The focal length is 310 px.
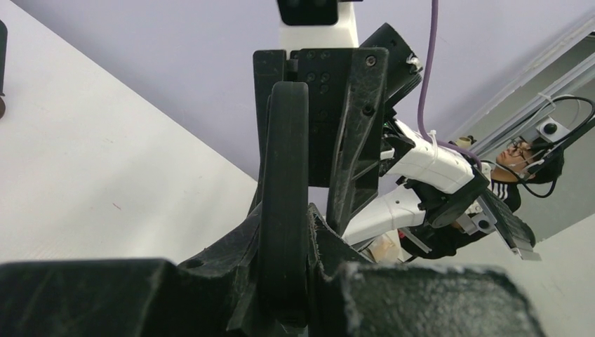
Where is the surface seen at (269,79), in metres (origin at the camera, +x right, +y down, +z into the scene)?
(-0.021, -0.061, 0.201)

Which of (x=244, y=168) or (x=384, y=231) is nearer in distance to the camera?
(x=384, y=231)

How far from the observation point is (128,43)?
0.680 meters

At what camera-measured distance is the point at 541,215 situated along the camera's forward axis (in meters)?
2.147

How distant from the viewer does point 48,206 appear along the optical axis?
0.406m

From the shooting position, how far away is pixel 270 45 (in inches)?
26.34

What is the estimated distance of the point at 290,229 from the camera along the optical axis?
0.079 metres

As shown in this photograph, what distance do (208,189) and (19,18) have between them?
0.495 metres

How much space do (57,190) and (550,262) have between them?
9.191ft

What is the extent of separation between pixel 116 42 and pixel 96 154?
31.8 centimetres

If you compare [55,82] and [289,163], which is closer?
[289,163]

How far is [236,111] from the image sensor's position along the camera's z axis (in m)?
0.744

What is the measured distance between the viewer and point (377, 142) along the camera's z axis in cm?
20.6

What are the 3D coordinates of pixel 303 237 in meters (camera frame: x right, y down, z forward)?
(0.000, 0.017, 0.078)

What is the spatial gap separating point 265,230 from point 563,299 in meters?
2.761

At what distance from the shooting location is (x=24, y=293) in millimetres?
32

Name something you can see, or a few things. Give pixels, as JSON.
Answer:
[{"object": "phone", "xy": [2, 60]}]

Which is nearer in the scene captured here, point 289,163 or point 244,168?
point 289,163
